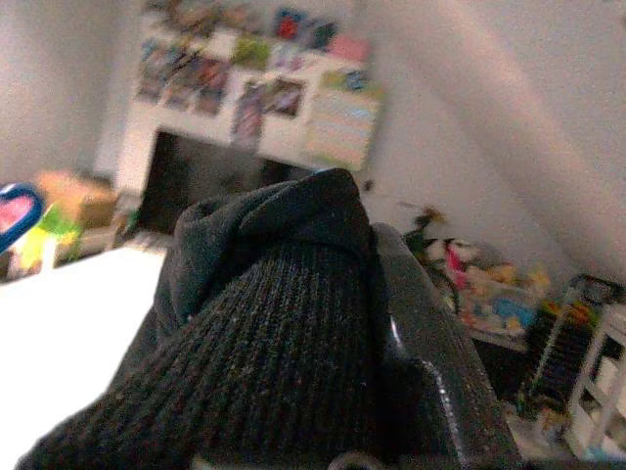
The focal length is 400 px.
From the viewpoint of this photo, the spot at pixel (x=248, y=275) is 6.7cm away.
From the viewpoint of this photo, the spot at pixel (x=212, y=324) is 6.0cm away.
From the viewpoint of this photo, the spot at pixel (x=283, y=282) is 6.5cm away.
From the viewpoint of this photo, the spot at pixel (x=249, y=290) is 6.4cm away.
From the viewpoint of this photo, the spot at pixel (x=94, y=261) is 86.7cm away.
